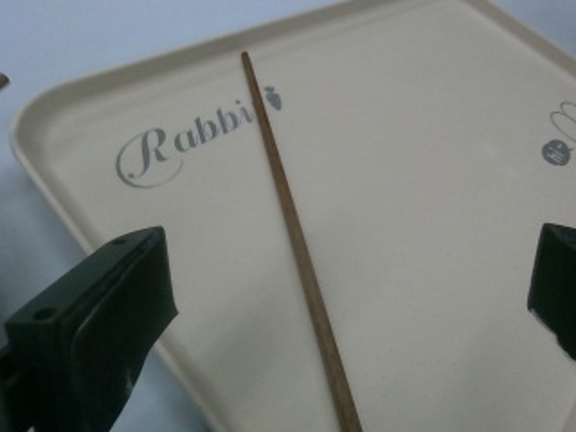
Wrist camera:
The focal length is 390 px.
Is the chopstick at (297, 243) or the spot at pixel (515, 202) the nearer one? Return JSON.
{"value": "chopstick at (297, 243)"}
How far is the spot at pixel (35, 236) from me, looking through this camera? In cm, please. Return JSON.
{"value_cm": 15.9}
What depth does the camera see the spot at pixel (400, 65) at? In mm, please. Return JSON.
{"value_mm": 271}
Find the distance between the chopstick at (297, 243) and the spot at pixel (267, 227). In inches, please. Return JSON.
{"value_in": 0.6}
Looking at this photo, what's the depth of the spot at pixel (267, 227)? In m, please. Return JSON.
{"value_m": 0.178}
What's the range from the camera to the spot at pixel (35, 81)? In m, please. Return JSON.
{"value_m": 0.205}
